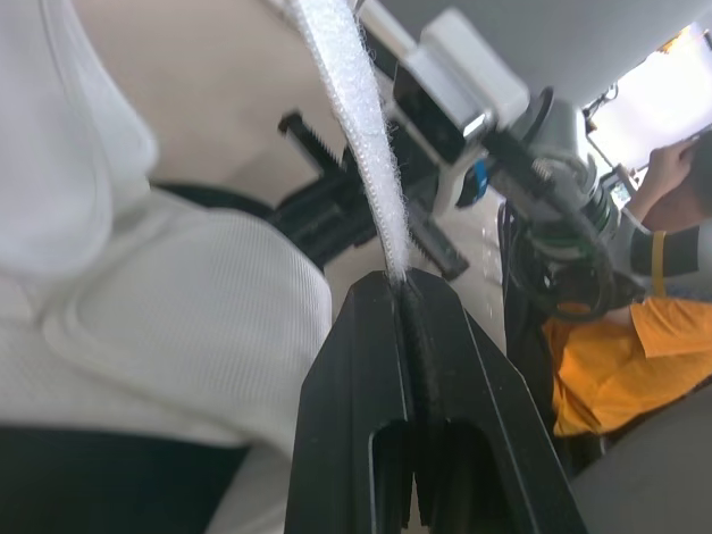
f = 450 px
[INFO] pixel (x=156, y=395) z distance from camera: 114 mm.
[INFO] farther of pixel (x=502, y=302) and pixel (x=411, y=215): Pixel (x=502, y=302).
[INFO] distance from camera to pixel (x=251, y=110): 300 mm.
